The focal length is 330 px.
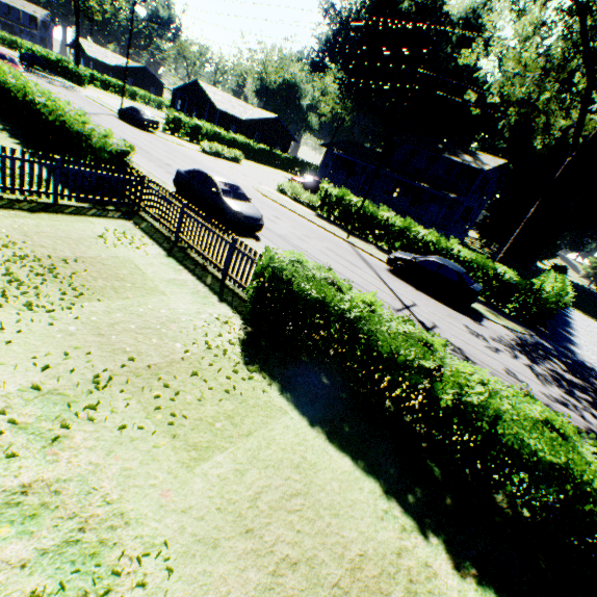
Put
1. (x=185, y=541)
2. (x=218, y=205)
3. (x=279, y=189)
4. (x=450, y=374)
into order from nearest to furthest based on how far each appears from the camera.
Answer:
(x=185, y=541)
(x=450, y=374)
(x=218, y=205)
(x=279, y=189)

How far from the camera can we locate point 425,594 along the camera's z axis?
3.82 meters

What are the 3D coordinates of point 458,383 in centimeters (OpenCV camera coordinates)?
(253, 135, 526)

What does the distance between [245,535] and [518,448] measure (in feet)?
12.6

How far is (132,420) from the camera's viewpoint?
4.44 m

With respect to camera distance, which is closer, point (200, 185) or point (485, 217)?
point (200, 185)

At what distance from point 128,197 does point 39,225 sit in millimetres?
3518

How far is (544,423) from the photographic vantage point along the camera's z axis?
508cm

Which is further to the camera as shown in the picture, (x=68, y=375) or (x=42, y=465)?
(x=68, y=375)

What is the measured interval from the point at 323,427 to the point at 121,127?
106 feet

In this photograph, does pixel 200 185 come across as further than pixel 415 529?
Yes

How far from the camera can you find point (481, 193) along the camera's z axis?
40411 mm

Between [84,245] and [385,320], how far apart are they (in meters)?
7.38

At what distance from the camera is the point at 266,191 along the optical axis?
26.2 metres

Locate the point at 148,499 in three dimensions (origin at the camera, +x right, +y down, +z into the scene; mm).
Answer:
(-1681, 2248, 3637)

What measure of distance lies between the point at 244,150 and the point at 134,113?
51.7ft

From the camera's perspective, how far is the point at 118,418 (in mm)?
4391

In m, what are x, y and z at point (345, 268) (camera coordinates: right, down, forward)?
(2.15, -1.35, 15.24)

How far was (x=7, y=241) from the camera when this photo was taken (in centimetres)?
700

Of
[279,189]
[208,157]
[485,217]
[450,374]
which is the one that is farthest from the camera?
[485,217]

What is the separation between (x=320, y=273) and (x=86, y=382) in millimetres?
4796

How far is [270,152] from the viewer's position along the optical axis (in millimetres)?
49693

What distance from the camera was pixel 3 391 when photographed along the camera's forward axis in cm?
414
